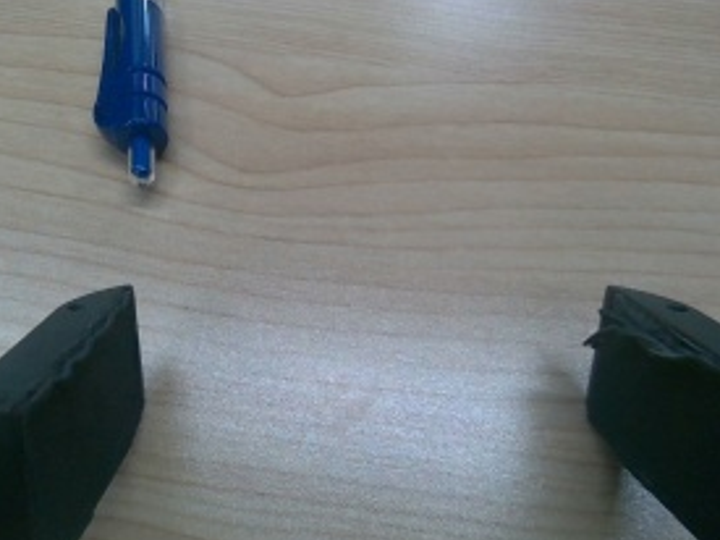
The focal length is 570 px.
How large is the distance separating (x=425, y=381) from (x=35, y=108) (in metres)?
0.112

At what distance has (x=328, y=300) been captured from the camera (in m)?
0.115

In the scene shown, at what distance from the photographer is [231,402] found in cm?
10.3

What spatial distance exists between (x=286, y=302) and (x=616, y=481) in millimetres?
68

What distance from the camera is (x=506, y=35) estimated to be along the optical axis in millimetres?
154

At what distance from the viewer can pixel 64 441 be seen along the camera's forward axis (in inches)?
2.52

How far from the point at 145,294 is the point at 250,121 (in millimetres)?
49

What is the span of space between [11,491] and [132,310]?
3.2 cm

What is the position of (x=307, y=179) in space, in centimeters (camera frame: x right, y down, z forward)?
(-1.2, -2.0, 12.8)

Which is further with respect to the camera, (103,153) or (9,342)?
(103,153)

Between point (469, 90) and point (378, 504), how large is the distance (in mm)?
100

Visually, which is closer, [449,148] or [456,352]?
[456,352]

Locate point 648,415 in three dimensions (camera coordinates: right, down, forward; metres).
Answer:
(0.039, 0.020, 0.079)

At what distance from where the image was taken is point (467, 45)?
152 millimetres

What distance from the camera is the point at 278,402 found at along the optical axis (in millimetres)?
104

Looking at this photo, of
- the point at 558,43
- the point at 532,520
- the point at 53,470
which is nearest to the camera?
the point at 53,470

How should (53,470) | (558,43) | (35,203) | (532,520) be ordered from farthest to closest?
(558,43), (35,203), (532,520), (53,470)

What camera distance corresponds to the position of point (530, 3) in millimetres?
161

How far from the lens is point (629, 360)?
0.267 ft

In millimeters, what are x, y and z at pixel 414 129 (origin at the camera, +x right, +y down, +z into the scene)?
(13, -33, 137)

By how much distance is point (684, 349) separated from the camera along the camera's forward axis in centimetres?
7.4

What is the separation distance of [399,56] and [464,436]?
0.316ft

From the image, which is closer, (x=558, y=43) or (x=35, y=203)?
(x=35, y=203)
